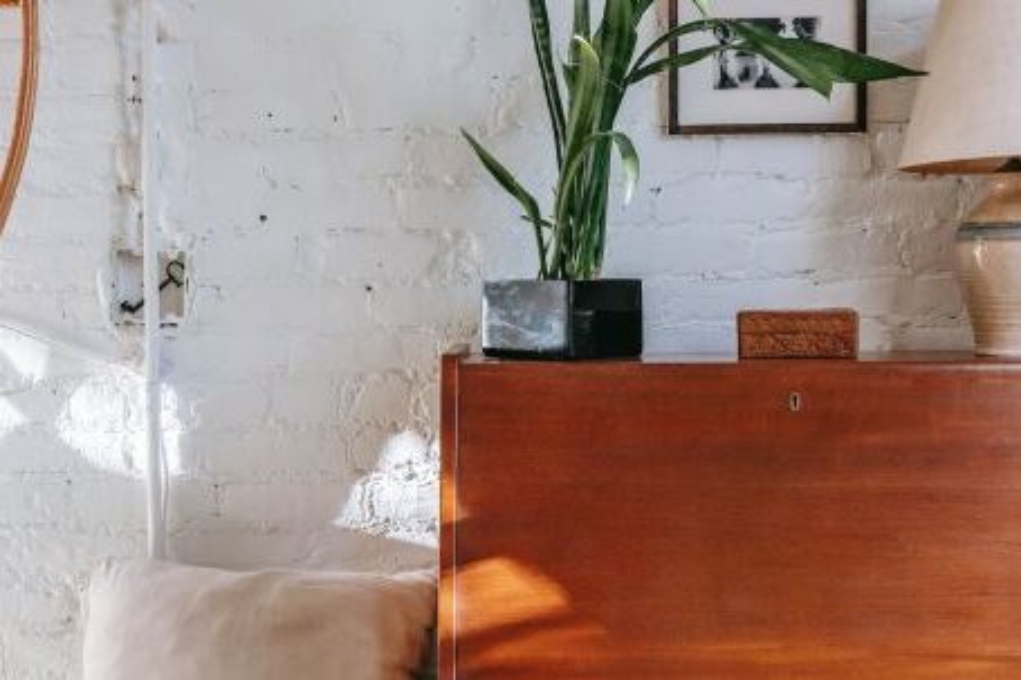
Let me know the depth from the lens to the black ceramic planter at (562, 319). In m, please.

1.93

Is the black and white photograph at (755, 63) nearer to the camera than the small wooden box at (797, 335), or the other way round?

small wooden box

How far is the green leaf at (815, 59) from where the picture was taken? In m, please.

1.93

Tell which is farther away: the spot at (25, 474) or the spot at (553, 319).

spot at (25, 474)

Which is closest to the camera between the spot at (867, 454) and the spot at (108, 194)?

spot at (867, 454)

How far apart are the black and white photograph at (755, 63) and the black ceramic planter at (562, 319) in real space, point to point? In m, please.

0.54

